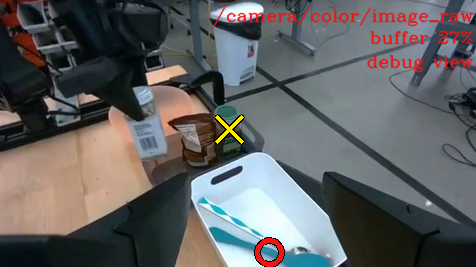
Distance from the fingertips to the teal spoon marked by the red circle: 29.3 cm.
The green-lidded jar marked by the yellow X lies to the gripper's left.
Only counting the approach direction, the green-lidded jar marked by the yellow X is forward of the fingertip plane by 33.3 cm.
